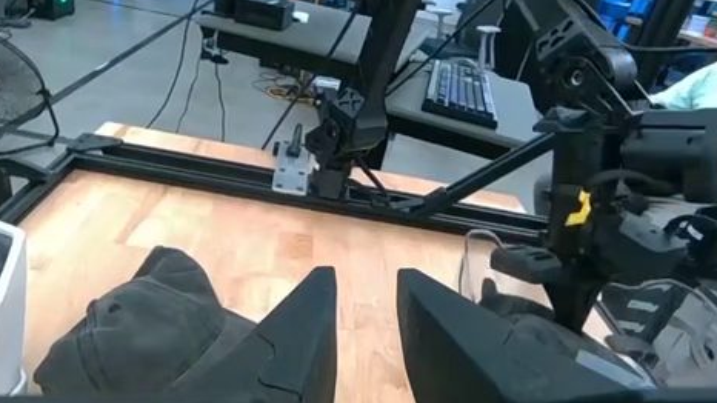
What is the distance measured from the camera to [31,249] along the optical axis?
0.515 m

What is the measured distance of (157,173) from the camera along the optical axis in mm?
699

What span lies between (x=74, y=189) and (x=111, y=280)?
7.90 inches

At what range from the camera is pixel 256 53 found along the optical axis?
1.103m

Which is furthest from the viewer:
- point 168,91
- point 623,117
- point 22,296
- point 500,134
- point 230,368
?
point 168,91

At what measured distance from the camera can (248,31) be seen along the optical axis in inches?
43.12

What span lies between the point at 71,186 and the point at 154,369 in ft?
1.251

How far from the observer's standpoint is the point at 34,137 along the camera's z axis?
97.28 inches

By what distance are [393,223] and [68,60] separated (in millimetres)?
3560

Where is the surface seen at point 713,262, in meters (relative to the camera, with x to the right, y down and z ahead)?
(0.544, 0.093, 0.813)

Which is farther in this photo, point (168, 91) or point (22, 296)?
point (168, 91)

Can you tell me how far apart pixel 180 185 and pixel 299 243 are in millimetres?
204

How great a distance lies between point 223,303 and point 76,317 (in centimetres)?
14.3

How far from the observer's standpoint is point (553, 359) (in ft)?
0.221

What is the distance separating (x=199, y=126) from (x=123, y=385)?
270.1cm

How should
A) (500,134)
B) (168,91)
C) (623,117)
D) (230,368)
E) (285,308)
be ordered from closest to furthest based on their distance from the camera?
(230,368) < (285,308) < (623,117) < (500,134) < (168,91)

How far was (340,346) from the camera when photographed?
0.508 m

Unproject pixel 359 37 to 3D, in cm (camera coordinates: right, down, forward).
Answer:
(0.0, -40.3, 122.2)

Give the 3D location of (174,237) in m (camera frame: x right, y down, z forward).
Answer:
(-0.228, 0.045, 0.598)

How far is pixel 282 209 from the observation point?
0.718 m

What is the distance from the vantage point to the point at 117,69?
11.428ft

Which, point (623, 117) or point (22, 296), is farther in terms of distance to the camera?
point (623, 117)

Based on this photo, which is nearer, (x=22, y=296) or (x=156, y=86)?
(x=22, y=296)
